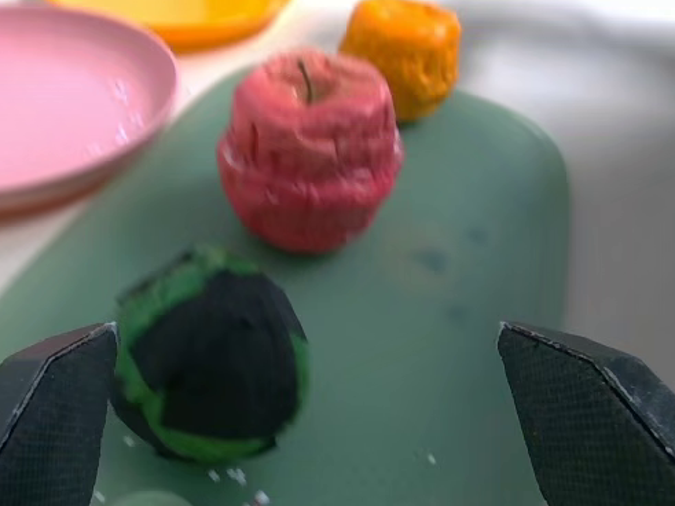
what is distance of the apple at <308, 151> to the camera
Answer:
19.2 cm
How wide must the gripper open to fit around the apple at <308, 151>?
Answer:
6.8 cm
